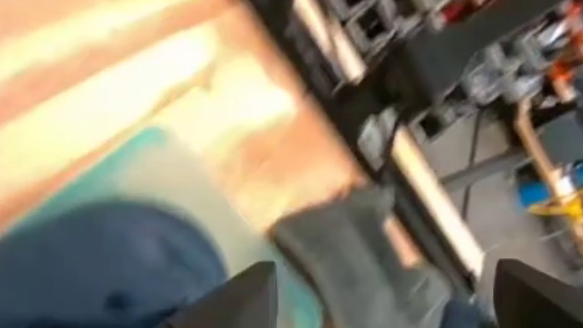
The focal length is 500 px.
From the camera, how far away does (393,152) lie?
2.361 ft

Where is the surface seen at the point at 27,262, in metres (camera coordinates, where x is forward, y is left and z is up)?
(0.222, 0.113, -0.043)

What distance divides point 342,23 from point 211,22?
178.6cm

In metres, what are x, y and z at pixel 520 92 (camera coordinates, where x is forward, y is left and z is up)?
(2.067, -0.975, 0.306)

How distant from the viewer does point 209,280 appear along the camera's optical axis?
0.28 metres

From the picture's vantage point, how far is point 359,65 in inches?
29.57

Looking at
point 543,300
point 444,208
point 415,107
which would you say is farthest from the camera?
point 444,208

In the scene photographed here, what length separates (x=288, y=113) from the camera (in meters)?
0.57

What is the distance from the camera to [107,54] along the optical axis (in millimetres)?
408

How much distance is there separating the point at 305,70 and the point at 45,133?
1.088 ft

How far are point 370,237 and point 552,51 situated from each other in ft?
6.11

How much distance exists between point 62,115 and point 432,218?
0.53m

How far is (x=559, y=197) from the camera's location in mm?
2164

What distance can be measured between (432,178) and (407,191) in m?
0.12

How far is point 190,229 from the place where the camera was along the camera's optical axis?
28.2 cm

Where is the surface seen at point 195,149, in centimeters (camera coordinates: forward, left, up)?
(43.5, 8.0, 1.2)

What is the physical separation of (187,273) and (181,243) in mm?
16

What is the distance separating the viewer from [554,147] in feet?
7.08

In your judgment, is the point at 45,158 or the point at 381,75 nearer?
the point at 45,158

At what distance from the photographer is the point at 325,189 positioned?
1.840ft

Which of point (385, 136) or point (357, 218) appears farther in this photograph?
point (385, 136)

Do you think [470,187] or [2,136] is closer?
[2,136]

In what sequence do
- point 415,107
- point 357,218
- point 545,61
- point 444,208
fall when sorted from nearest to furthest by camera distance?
point 357,218
point 415,107
point 444,208
point 545,61
